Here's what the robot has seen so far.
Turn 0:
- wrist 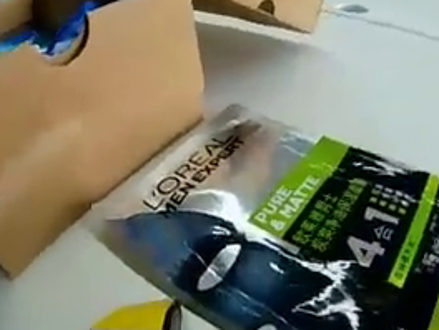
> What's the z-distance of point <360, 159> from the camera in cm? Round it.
Estimated at 18 cm.
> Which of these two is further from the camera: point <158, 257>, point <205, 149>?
Point <205, 149>, I'd say.
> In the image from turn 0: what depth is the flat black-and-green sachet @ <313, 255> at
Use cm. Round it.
14 cm from the camera.
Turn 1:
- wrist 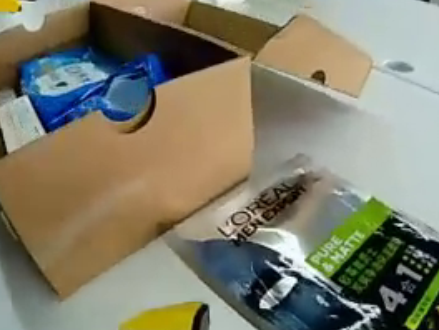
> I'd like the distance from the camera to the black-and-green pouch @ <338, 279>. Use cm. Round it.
Roughly 18 cm from the viewpoint.
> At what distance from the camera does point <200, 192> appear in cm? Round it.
22 cm.
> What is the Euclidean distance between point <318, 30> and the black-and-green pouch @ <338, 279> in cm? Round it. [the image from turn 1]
Looks like 15 cm.
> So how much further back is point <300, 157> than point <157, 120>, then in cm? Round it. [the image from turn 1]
Point <300, 157> sits 9 cm further back.
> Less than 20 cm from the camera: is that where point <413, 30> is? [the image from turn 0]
No
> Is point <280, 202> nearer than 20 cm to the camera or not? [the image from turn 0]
Yes
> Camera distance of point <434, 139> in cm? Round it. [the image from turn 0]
Around 18 cm.
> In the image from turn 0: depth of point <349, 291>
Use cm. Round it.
12 cm or so.
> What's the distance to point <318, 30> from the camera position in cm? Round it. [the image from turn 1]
21 cm.
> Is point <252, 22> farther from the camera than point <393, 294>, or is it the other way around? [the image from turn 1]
Point <252, 22> is more distant.
